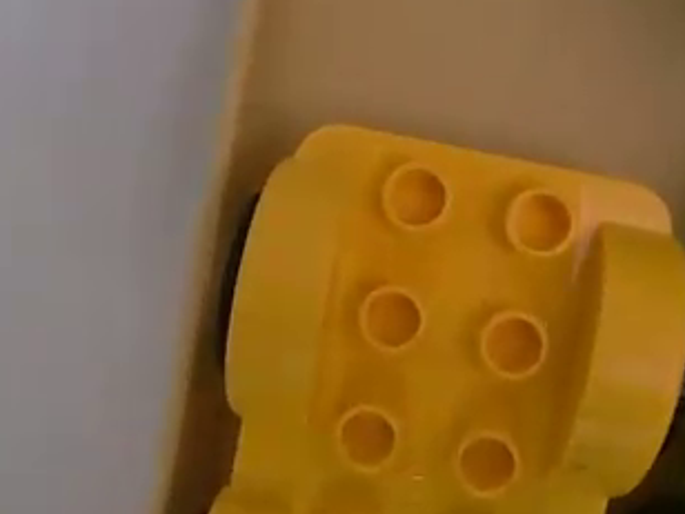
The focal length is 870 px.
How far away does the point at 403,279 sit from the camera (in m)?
0.118

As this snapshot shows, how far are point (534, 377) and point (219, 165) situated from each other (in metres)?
0.058

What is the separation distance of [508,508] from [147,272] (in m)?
0.069

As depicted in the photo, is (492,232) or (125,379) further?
(125,379)

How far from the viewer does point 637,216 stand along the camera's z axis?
117 millimetres

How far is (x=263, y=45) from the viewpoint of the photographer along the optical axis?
0.141 meters

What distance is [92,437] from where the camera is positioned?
145 mm

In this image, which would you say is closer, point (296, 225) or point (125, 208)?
point (296, 225)

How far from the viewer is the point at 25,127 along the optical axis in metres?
0.146

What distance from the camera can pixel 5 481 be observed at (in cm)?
14.7

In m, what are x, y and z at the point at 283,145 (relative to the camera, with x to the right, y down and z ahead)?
(-0.009, -0.017, 0.141)

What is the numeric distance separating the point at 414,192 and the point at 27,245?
68mm

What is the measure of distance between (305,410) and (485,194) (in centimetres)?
3.8

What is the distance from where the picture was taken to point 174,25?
0.470 ft

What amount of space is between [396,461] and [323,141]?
4.6 centimetres

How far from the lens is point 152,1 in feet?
0.471

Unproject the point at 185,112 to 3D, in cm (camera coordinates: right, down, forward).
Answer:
(-2.5, -2.3, 14.3)

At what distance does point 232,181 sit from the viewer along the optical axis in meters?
0.141

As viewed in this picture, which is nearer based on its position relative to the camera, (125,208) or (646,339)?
(646,339)

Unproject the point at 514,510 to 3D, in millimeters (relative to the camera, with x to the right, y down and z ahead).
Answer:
(24, 35, 116)
